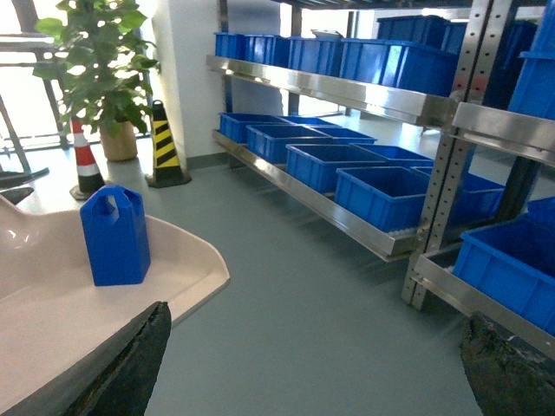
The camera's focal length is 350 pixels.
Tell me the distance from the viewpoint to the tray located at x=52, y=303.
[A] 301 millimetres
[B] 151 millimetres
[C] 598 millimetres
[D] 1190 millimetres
A
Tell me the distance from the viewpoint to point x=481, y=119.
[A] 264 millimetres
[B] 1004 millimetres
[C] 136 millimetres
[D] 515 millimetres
B
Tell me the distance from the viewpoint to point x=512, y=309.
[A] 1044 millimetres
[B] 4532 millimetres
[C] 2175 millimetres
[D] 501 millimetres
A
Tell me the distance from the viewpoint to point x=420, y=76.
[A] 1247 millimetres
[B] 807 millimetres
A
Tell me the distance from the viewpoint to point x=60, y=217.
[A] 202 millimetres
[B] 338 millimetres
B
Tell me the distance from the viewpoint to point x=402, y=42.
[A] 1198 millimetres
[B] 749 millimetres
A
